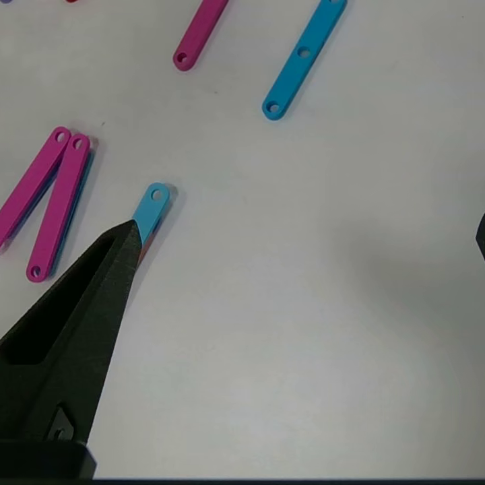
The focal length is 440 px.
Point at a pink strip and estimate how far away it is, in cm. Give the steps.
Location: (71, 172)
Endpoints: (35, 281), (83, 135)
Span in pixels = sqrt((83 - 35)**2 + (281 - 135)**2) = 154 px
Physical span ~ 12.9 cm
Depth = focal length * physical span / span in pixels = 440 * 12.9 / 154 = 36.9 cm
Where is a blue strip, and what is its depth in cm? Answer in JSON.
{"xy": [274, 100], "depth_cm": 33.9}
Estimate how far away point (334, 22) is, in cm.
34.3
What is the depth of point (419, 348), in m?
0.292
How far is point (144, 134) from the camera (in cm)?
36.9
